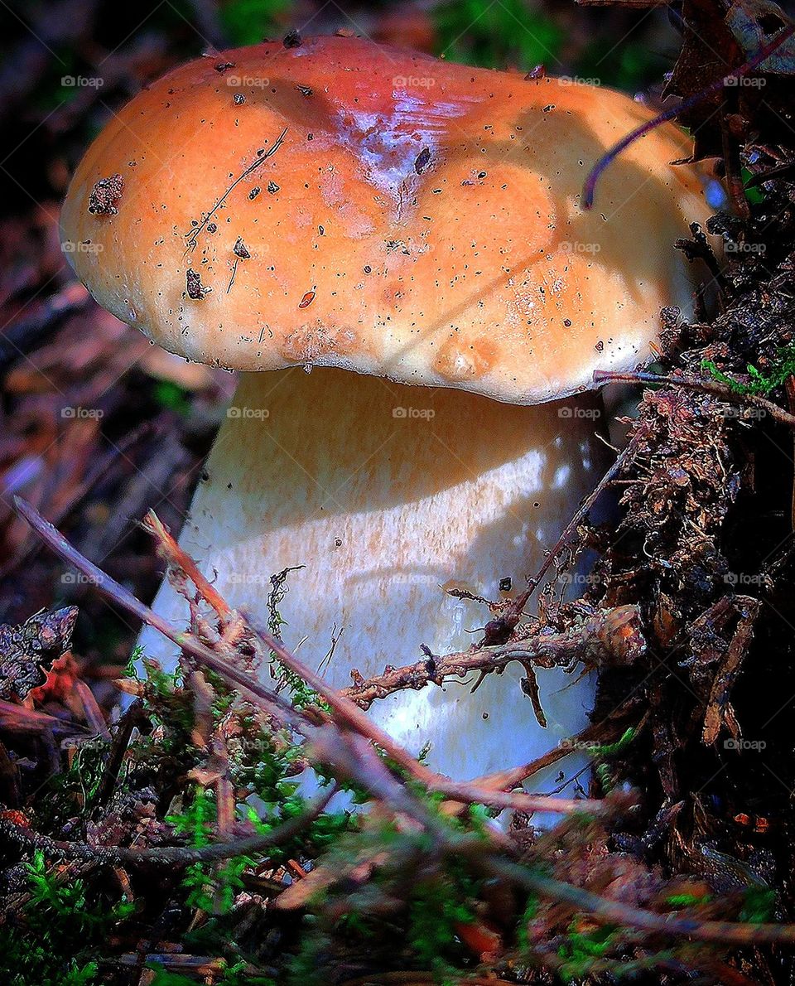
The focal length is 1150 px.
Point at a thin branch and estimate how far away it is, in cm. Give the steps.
Position in the image: (521, 650)
Opposite edges: (341, 692), (639, 627)
Size in pixels = sqrt((639 - 341)^2 + (692 - 627)^2) = 305 px
Actual size ≈ 4.3 cm
Distance = focal length * actual size / size in pixels = 1150 * 4.3 / 305 = 16.2 cm
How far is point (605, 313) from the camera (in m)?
0.17
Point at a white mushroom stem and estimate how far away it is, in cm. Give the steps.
Position in the image: (397, 538)
Opposite edges: (232, 408), (590, 696)
Size in pixels = sqrt((590 - 232)^2 + (696 - 408)^2) = 459 px
Actual size ≈ 7.9 cm
Distance = focal length * actual size / size in pixels = 1150 * 7.9 / 459 = 19.8 cm
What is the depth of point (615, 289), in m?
0.17
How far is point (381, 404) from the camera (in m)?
0.20
